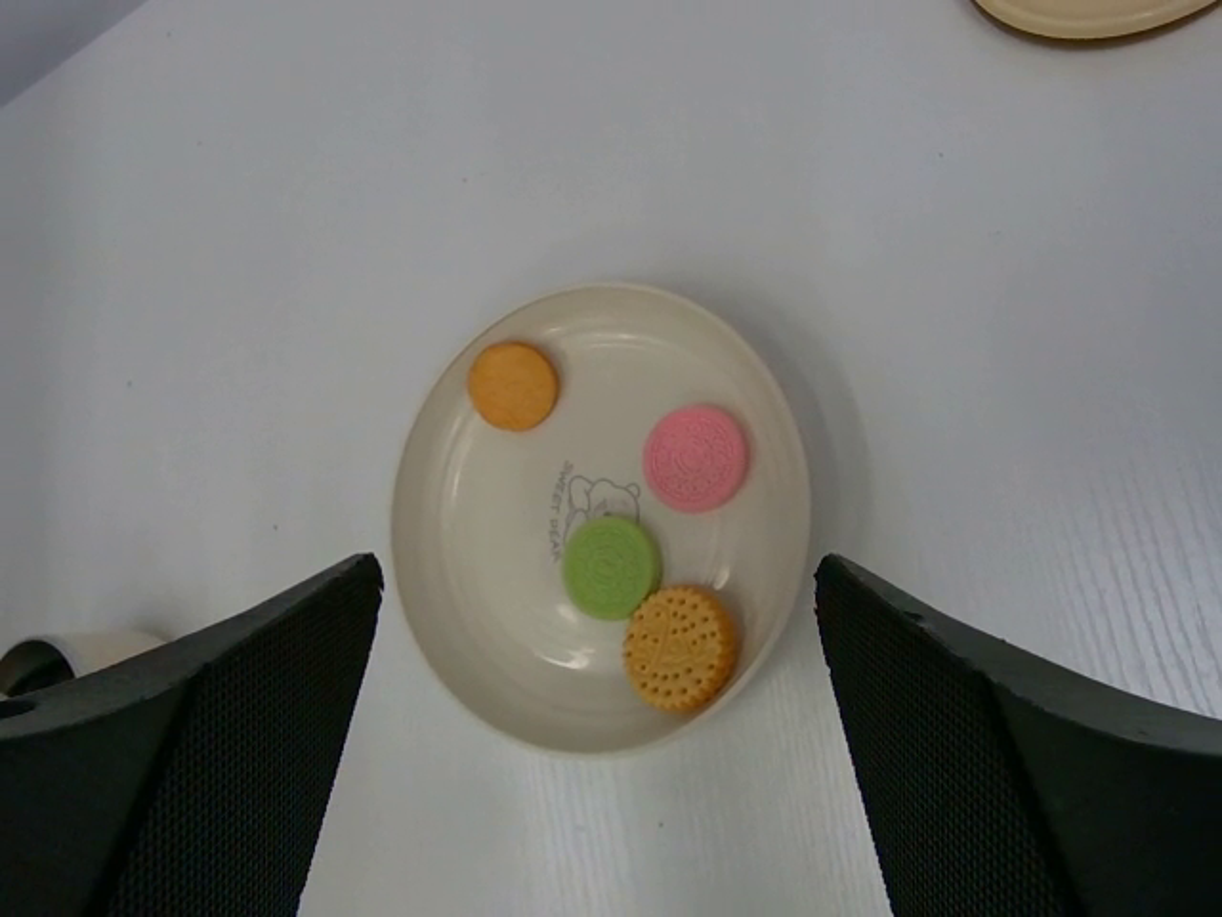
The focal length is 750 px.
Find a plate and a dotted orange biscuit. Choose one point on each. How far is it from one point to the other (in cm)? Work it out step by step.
Plate: at (489, 501), depth ≈ 35.3 cm
Dotted orange biscuit: at (680, 644), depth ≈ 28.6 cm
Offset in the image plane ≈ 9.8 cm
Depth offset = 35.3 - 28.6 = 6.7 cm
Distance = √(offset in the image plane² + depth offset²) = √(9.8² + 6.7²) = 11.9 cm
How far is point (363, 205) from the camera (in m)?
0.431
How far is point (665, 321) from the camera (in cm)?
31.6
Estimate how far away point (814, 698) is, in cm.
28.2
